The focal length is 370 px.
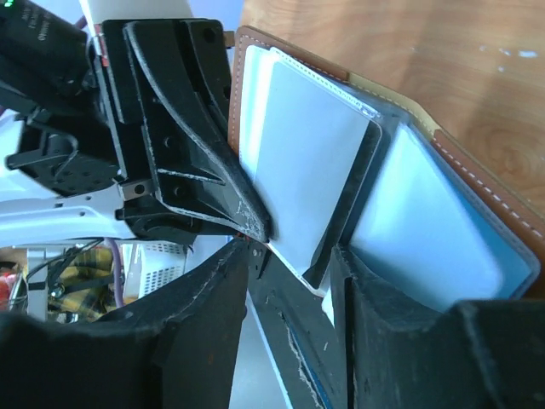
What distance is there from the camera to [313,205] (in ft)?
0.477

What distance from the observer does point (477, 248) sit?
0.092m

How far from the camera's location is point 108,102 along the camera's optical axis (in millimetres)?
204

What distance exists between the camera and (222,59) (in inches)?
8.00

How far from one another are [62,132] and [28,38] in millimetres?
74

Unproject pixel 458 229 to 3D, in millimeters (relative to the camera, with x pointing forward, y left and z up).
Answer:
(96, -51, -7)

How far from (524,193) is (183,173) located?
6.85 inches

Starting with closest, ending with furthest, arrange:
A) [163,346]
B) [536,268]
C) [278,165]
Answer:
[163,346] → [536,268] → [278,165]

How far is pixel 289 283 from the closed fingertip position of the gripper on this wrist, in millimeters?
232

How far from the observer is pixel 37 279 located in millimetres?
783

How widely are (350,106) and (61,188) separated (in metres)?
0.305

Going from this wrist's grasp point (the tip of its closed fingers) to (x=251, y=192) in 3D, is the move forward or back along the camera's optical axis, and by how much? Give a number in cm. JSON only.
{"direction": "forward", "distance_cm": 2.8}

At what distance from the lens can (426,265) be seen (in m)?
0.107

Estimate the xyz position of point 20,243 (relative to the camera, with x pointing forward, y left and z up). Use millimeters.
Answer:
(424, 276, -43)

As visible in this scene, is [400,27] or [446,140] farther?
[400,27]

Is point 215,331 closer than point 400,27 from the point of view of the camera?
Yes

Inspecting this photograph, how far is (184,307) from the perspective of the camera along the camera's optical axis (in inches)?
3.27

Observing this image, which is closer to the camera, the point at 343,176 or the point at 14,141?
the point at 343,176

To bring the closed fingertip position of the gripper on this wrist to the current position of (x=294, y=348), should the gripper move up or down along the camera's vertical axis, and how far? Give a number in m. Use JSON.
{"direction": "down", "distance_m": 0.122}

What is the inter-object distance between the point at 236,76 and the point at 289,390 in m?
0.308

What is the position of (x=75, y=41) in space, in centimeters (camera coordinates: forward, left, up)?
(23.9, 12.4, 10.3)

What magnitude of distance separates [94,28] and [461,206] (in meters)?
0.188

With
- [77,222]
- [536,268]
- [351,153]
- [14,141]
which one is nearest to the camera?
[536,268]

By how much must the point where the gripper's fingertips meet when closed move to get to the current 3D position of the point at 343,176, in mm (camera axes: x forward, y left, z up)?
(-22, -19, 27)

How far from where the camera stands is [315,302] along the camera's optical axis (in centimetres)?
32.7

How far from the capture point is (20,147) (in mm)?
314

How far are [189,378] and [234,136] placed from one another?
12.3 cm
